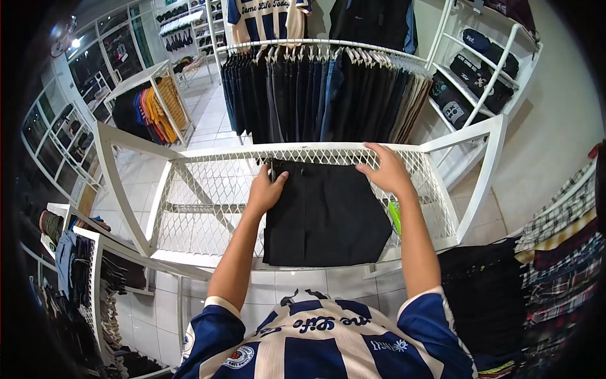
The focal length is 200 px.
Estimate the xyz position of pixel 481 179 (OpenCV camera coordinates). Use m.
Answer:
(0.438, -0.023, 0.369)

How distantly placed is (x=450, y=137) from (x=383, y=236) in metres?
0.378

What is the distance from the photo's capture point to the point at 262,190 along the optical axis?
0.409 m

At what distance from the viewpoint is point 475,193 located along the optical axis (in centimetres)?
39.2

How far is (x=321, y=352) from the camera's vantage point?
22.2cm

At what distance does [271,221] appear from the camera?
0.431m

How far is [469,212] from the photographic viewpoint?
1.370ft

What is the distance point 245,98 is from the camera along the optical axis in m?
1.110

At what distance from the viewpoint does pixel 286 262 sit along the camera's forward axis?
1.292 ft

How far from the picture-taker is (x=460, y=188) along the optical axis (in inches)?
70.54

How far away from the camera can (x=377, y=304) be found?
1291 millimetres

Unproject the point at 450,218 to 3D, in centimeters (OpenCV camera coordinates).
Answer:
(43.9, 9.6, 50.7)

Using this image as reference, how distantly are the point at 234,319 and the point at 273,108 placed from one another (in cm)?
128.4

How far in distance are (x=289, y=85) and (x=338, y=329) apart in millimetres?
1250

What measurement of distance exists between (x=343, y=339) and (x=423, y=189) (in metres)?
0.501

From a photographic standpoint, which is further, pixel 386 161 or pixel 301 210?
pixel 301 210

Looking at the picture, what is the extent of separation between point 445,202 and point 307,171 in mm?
465

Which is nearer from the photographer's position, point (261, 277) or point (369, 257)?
point (369, 257)

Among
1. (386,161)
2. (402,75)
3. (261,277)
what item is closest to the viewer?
(386,161)

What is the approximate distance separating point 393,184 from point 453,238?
32.4cm

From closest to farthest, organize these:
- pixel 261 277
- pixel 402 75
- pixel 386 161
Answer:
pixel 386 161, pixel 402 75, pixel 261 277

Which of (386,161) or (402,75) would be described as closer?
(386,161)

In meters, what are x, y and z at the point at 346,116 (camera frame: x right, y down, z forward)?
(0.239, -0.523, 1.341)
